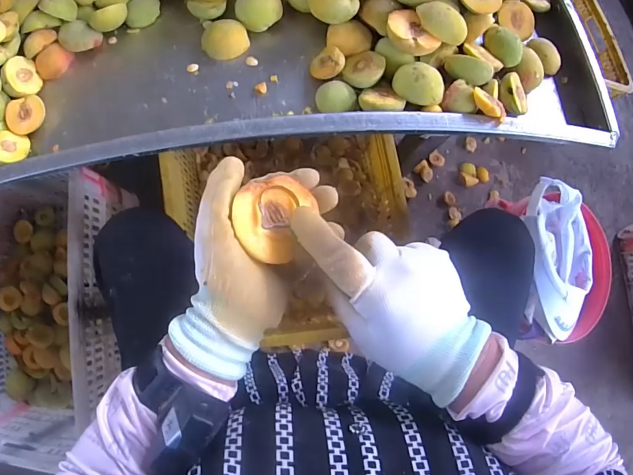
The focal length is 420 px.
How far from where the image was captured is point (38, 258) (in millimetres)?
781

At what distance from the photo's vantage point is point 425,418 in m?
0.285

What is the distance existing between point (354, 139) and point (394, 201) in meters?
0.235

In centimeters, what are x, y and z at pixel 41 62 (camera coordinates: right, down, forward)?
(-36.6, -27.1, 46.8)

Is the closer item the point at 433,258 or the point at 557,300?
the point at 433,258

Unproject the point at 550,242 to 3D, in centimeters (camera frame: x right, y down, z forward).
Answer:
(37.3, -0.9, 59.1)

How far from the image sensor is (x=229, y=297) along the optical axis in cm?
26.9

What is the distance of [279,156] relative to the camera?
0.815 m

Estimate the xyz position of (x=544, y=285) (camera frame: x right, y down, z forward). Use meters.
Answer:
(0.355, 0.056, 0.577)

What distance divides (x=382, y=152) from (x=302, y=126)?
0.243 meters

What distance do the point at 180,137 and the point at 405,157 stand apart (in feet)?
1.432

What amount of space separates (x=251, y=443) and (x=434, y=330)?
0.449 ft

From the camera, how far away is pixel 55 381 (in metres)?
0.774

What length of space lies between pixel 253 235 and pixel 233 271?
28mm

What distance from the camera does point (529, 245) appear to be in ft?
1.625

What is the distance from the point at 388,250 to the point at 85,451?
0.263m

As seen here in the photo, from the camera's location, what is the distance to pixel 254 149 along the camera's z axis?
860mm

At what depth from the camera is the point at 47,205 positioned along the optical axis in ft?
2.683

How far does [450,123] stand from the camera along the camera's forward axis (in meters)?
0.456
